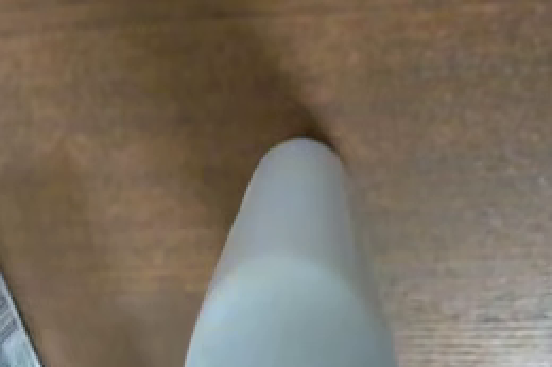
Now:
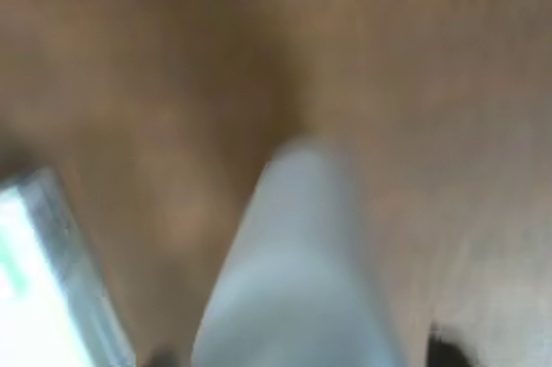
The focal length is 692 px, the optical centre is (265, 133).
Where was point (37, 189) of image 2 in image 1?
out of view
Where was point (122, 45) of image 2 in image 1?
[74, 72]
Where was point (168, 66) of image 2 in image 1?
[129, 99]
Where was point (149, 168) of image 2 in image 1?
[105, 219]
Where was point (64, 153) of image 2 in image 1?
[3, 199]
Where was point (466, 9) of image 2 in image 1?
[487, 39]
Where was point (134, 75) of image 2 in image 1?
[88, 108]
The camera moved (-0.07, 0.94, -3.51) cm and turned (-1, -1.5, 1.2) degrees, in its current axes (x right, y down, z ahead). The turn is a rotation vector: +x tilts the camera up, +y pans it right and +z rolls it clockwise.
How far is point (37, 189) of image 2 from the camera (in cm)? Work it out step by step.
In image 1: out of view, so can't triangulate
Depth by eye ~ 21.0 cm
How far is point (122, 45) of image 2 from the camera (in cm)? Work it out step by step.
In image 1: (74, 72)
Lens distortion: small
With the camera's turn undone = (74, 72) rotated by (1, 1.5, -1.2) degrees = (92, 64)
Disparity in x = 92 - 122 = -30 px
Pixels from centre = 92 - 265 = -173 px
Depth = (focal length * move right - pixels from centre * move ahead) / disparity = (692 * (-0.07) - (-173) * (-3.51)) / (-30) = (-48.44 - 607.23) / (-30) = -655.67 / (-30) = 21.9 cm
